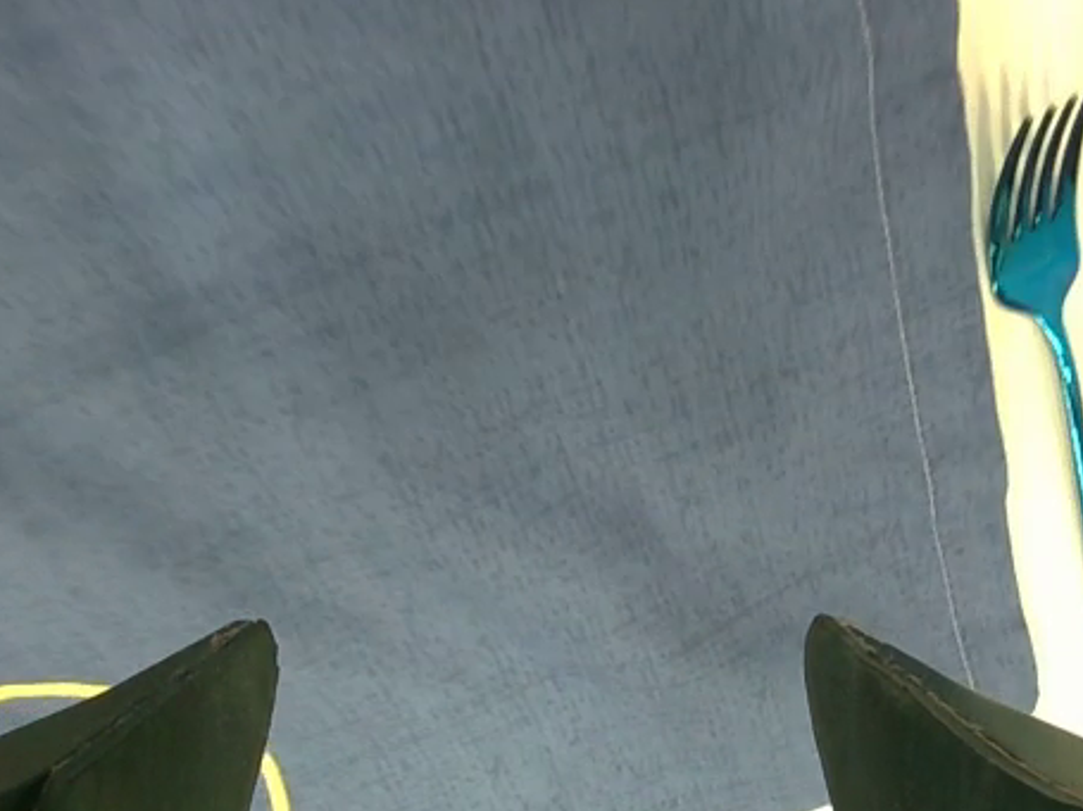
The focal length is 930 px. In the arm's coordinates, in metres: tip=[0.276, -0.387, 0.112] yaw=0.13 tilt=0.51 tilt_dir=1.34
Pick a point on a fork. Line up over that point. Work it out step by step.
Fork: at (1029, 239)
Going straight down, the gripper lands at: (472, 468)
Gap right in the picture ~ 0.140 m
Gap up in the picture ~ 0.051 m
Picture right, in the arm's axes = (cos(yaw), sin(yaw)) = (cos(0.13), sin(0.13)) = (0.992, 0.130)
Picture up, in the arm's axes = (-sin(yaw), cos(yaw)) = (-0.130, 0.992)
Move = gap right * picture right + gap up * picture up = 0.140 * (0.992, 0.130) + 0.051 * (-0.130, 0.992) = (0.132, 0.069) m
Goal = tip + move = (0.276, -0.387) + (0.132, 0.069) = (0.408, -0.318) m
Distance to move = sqrt(0.132**2 + 0.069**2) = 0.149 m
Already lined up (within 0.02 m)? 0.149 >= 0.02, so no
